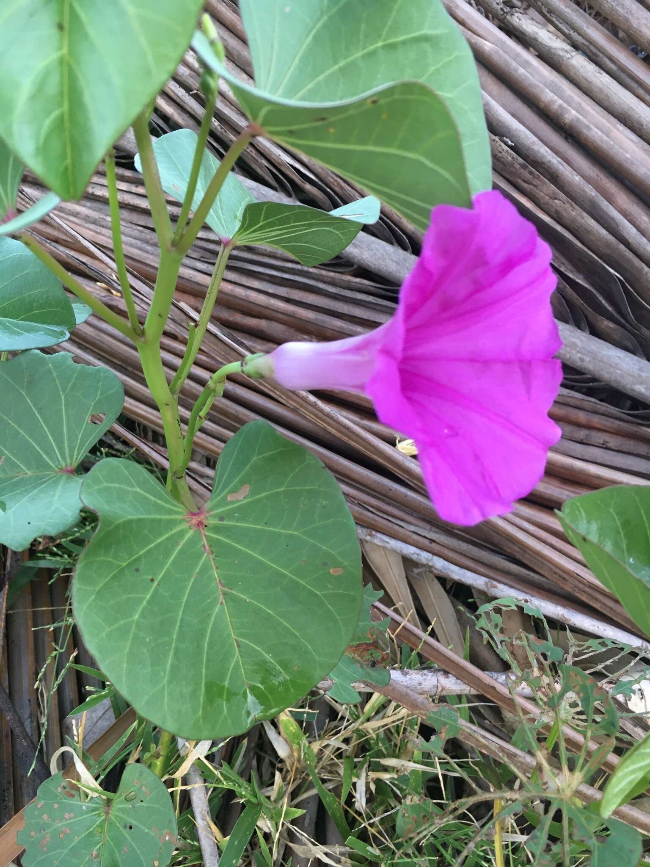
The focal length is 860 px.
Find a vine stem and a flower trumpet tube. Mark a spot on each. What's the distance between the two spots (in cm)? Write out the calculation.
Vine stem: pixel (119, 244), depth ~ 16.6 cm
Flower trumpet tube: pixel (458, 359), depth ~ 16.4 cm
Gap in the image plane ~ 6.9 cm
Depth gap = 16.6 - 16.4 = 0.2 cm
Straight-line distance = sqrt(gap in the image plane**2 + depth gap**2) = sqrt(6.9**2 + 0.2**2) = 6.9 cm
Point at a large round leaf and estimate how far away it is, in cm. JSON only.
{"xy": [218, 585], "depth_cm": 17.8}
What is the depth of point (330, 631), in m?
0.173
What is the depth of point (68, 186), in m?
0.128
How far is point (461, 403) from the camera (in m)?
0.161
